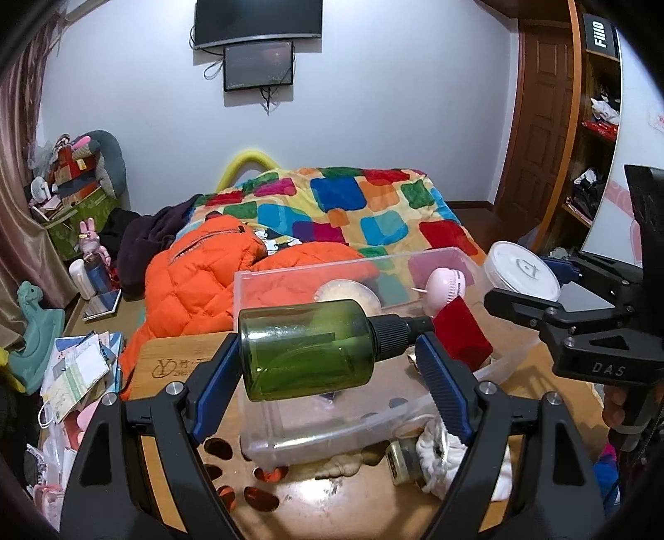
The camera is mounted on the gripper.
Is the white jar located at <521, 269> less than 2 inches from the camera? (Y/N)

N

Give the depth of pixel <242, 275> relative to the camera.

~9 inches

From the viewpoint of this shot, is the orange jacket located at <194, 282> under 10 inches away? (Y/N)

N

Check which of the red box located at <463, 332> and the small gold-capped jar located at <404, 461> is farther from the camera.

The red box

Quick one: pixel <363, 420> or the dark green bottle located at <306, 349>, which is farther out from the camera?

Pixel <363, 420>

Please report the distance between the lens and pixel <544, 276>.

~5 inches

